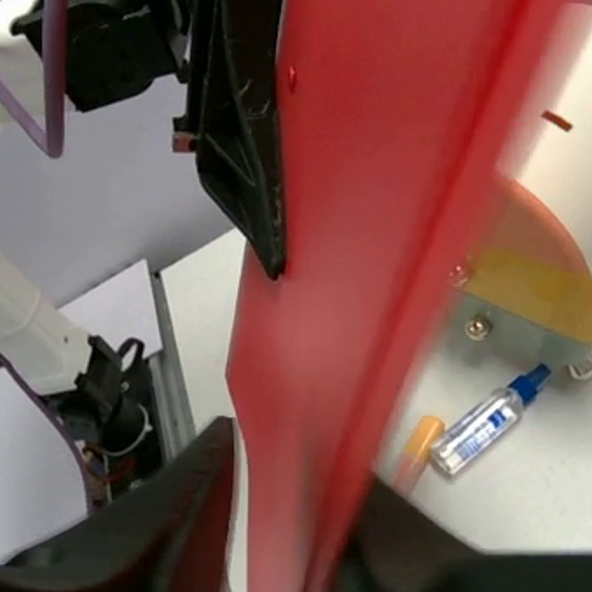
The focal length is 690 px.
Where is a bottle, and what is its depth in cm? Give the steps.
Position in the image: (489, 419)
Opposite edges: (435, 465), (548, 369)
Apparent span = √((548 - 435)² + (465 - 369)²) = 148 px
Physical span ≈ 13.1 cm
Distance from the camera = focal length × physical span / apparent span = 690 × 13.1 / 148 = 61.1 cm
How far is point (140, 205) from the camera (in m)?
0.93
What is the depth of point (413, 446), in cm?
62.0
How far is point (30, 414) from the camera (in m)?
0.89
